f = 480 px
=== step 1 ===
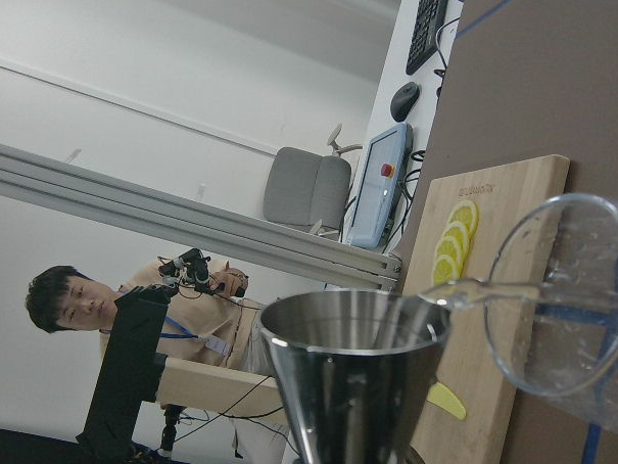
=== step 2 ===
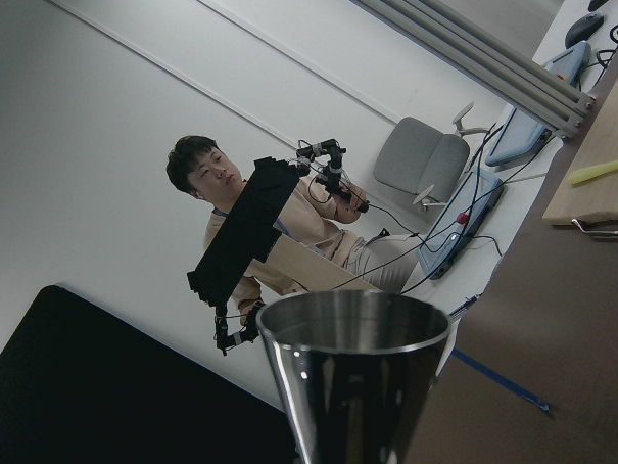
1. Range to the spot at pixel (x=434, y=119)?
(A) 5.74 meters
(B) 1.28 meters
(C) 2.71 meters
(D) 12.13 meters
(C)
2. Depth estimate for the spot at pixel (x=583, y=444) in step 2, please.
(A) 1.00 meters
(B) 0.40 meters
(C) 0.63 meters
(B)
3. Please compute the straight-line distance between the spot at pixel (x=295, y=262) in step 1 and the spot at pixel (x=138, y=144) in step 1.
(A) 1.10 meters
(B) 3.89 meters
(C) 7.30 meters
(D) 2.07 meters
(D)
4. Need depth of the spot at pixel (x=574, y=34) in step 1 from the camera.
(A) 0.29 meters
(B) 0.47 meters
(B)
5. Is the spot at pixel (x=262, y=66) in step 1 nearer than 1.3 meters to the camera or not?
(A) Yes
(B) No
(B)
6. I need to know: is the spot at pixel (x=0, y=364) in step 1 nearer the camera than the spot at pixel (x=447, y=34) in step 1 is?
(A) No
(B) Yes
(A)
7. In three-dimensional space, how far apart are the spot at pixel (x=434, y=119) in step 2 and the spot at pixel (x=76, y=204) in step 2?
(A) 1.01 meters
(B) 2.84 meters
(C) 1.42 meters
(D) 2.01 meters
(D)
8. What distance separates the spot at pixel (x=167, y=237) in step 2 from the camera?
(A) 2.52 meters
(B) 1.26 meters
(A)
